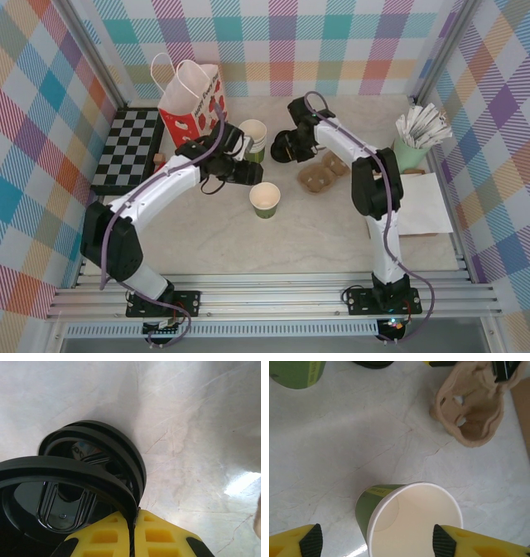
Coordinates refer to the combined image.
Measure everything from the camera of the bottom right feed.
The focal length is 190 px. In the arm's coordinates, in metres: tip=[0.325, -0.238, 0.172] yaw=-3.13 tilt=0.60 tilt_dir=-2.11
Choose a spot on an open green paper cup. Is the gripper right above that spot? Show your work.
Open green paper cup: pixel (409, 539)
Spot straight below the gripper: (336, 498)
Gap right in the image ≈ 0.076 m
Gap up in the image ≈ -0.046 m
Image right, in the arm's axes = (cos(yaw), sin(yaw)) = (cos(-3.13), sin(-3.13)) = (-1.000, -0.012)
Image up, in the arm's axes = (-sin(yaw), cos(yaw)) = (0.012, -1.000)
Move = gap right · image right + gap up · image up = 0.076 · (-1.000, -0.012) + (-0.046) · (0.012, -1.000) = (-0.077, 0.045) m
Goal = tip + move = (0.325, -0.238) + (-0.077, 0.045) = (0.248, -0.193) m
Length of the move = √((-0.077)² + 0.045²) = 0.089 m
Lined up (within 0.02 m)? 0.089 ≥ 0.02, so no
